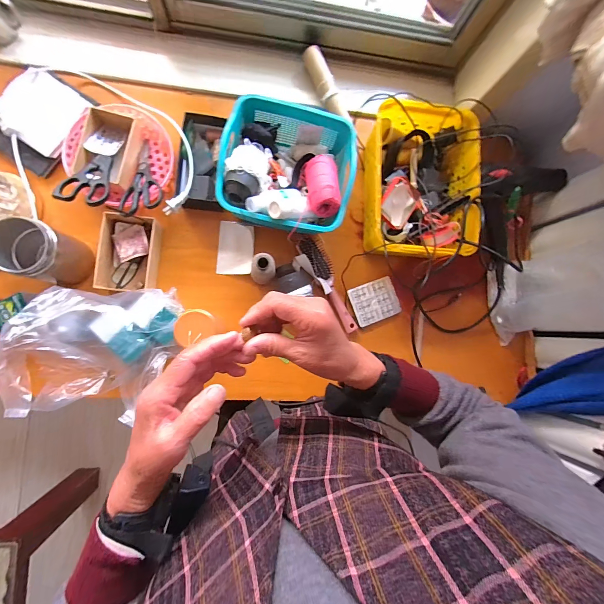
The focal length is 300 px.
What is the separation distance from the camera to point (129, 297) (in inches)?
20.32

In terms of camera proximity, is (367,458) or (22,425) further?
(22,425)

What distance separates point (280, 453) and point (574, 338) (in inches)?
26.02

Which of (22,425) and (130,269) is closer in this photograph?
(130,269)

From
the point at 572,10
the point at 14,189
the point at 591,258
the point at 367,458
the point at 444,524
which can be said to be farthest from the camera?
the point at 14,189

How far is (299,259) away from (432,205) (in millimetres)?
288

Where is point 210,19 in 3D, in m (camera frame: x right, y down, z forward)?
(-0.192, -0.594, 0.623)

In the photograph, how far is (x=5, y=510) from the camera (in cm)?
122.5

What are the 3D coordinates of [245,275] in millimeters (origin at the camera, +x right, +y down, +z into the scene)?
(-122, -58, 643)

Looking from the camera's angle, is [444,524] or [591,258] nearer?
[444,524]

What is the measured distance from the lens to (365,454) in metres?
0.312

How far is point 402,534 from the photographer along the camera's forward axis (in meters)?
0.197

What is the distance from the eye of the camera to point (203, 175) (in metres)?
0.611

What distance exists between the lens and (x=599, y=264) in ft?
1.565

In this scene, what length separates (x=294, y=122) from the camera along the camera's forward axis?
604 mm

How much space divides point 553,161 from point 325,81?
53.6 cm

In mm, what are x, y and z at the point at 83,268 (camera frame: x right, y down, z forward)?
(-420, -64, 569)

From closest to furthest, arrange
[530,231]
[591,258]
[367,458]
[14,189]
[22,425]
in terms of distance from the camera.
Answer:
[367,458] → [591,258] → [14,189] → [530,231] → [22,425]

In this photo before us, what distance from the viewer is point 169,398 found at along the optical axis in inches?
9.67

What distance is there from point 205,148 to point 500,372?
2.721 feet

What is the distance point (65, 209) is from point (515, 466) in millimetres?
851

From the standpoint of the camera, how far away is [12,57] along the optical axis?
1.935 feet

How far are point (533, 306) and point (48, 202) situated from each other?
101.4cm
